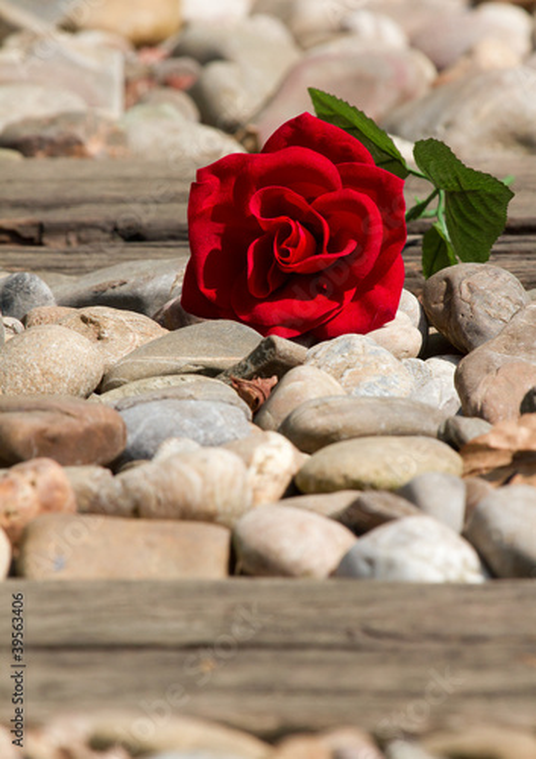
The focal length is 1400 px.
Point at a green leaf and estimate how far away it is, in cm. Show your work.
Location: (465, 201)
Edges: (430, 138), (491, 248)
Size in pixels = √((491 - 430)² + (248 - 138)²) = 126 px
True size ≈ 5.8 cm
Distance from the camera = focal length × true size / size in pixels = 1400 × 5.8 / 126 = 64.4 cm
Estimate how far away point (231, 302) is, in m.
0.604
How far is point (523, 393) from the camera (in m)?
0.543
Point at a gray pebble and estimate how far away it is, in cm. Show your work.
Location: (179, 425)
Edges: (128, 430), (245, 418)
Size in pixels = √((245 - 128)² + (430 - 418)²) = 118 px
True size ≈ 4.4 cm
Distance from the camera = focal length × true size / size in pixels = 1400 × 4.4 / 118 = 52.2 cm
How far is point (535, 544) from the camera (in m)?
0.445
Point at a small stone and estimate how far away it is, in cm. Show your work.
Location: (122, 550)
Edges: (22, 547), (228, 551)
Size in pixels = √((228 - 22)² + (551 - 547)²) = 206 px
True size ≈ 6.7 cm
Distance from the camera = focal length × true size / size in pixels = 1400 × 6.7 / 206 = 45.5 cm
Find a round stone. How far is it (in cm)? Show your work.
Location: (375, 463)
Edges: (296, 475), (457, 454)
Size in pixels = √((457 - 296)² + (475 - 454)²) = 162 px
True size ≈ 5.7 cm
Distance from the camera = focal length × true size / size in pixels = 1400 × 5.7 / 162 = 49.3 cm
